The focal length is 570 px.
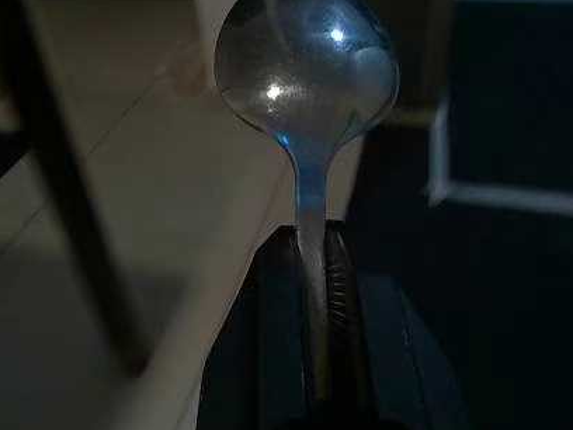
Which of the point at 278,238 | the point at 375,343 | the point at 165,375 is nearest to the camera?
the point at 375,343

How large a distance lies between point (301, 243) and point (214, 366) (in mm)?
25

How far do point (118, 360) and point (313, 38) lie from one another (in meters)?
0.885

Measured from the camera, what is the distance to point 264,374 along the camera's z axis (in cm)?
7.4

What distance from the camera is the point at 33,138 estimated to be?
64.4cm

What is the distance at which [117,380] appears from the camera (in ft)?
3.088

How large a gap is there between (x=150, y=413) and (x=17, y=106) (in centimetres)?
52.1

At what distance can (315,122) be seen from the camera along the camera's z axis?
0.395 feet

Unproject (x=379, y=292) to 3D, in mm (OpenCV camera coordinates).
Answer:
(13, 11, 85)

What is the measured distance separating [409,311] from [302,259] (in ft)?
0.060

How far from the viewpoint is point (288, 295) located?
0.085m

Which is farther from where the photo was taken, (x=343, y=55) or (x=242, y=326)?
(x=343, y=55)

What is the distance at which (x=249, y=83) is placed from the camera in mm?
122

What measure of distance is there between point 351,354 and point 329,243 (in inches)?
0.92

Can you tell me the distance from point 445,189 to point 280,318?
3.994ft

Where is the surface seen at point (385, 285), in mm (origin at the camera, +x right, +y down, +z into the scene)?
(14, 10, 87)

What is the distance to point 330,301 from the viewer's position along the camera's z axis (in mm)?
85

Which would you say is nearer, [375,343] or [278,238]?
[375,343]

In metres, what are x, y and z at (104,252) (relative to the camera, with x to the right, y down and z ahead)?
(-0.255, 0.051, 0.790)

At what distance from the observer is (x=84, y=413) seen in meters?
0.901

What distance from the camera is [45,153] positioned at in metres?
0.664

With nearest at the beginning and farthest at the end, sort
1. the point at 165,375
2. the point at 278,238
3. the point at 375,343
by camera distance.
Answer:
the point at 375,343 → the point at 278,238 → the point at 165,375

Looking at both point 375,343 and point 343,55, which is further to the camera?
point 343,55
